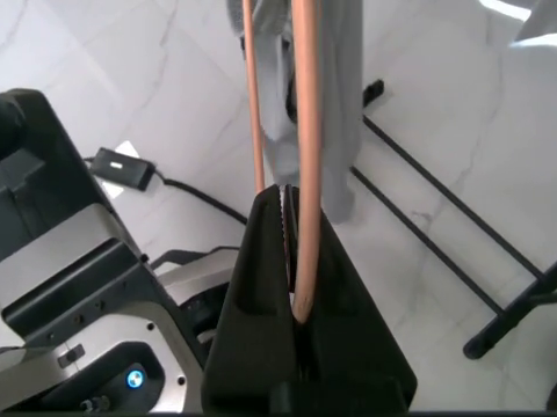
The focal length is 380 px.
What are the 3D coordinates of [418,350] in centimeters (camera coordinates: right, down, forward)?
(36.1, 37.0, 100.0)

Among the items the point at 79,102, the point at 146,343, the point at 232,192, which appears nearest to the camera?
the point at 146,343

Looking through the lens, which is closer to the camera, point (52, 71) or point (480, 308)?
point (480, 308)

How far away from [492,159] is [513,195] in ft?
0.39

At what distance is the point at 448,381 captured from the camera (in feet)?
3.18

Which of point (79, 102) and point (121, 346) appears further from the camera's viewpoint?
point (79, 102)

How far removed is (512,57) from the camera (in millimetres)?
1244

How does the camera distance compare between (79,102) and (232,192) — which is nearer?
(232,192)

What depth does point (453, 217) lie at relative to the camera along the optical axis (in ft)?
3.61

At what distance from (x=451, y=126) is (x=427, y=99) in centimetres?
12.1

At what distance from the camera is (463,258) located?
106.1cm

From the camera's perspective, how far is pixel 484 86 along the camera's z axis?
1.22 m

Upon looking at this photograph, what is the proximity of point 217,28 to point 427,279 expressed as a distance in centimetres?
116.6

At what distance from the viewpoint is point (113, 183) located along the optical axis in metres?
1.26

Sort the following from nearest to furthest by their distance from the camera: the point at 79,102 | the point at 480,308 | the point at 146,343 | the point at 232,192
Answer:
1. the point at 146,343
2. the point at 480,308
3. the point at 232,192
4. the point at 79,102

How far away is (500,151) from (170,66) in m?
1.16

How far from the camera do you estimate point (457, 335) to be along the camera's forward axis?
1.00m

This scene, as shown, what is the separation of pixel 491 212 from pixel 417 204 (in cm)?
19.8

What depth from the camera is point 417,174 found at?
1154 mm

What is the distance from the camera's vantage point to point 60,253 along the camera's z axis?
15.29 inches

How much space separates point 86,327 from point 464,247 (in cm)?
99.5

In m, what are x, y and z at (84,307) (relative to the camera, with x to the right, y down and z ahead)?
(-0.212, 0.109, 0.394)

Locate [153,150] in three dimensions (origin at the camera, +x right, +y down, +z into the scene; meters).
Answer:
(-0.439, -0.205, 1.292)
